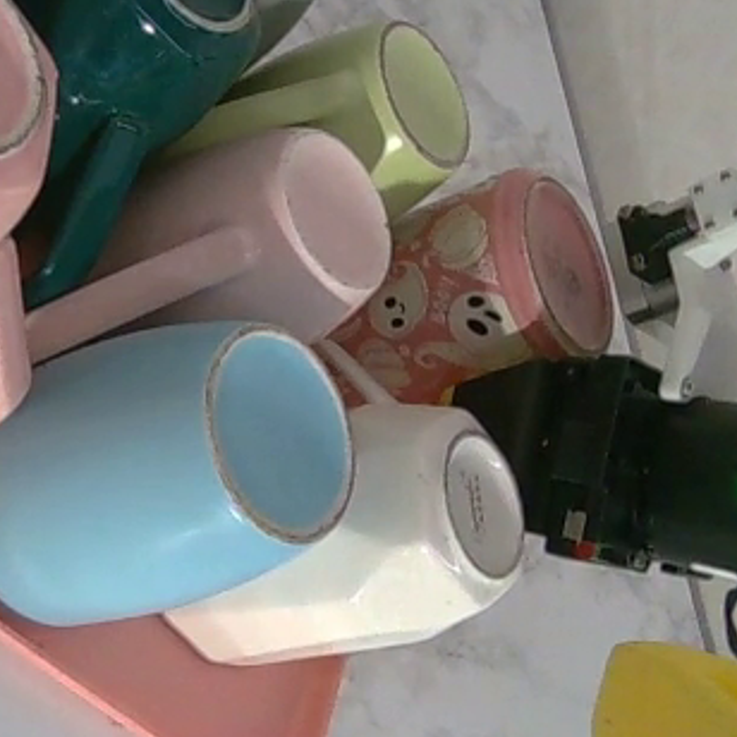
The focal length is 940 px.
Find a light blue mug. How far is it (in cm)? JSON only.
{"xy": [175, 458], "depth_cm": 22.1}
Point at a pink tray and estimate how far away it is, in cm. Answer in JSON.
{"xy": [245, 726], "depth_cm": 34.2}
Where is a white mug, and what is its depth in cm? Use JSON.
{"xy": [427, 546], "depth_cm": 26.6}
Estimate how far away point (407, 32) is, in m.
0.340
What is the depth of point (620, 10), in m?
0.801
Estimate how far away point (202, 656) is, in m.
0.336
